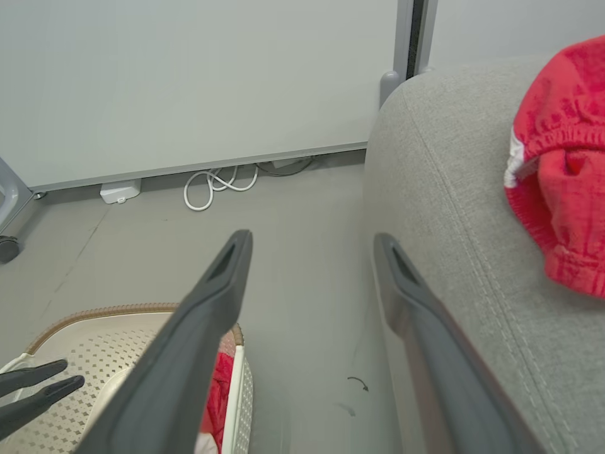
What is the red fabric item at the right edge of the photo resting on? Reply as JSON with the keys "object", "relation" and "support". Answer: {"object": "red fabric item", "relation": "on", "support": "grey upholstered seat"}
Let me know the depth of point (330, 413). Answer: 42.9cm
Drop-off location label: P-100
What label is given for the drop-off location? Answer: P-100
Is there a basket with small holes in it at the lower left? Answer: Yes, there is a cream-coloured basket with small holes at the lower left.
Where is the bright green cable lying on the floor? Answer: The cable is white, not green; it's near the large white panel.
So which is further, the grey seat at pixel (481, 265) or the wheeled frame leg at pixel (14, 202)? Answer: The wheeled frame leg
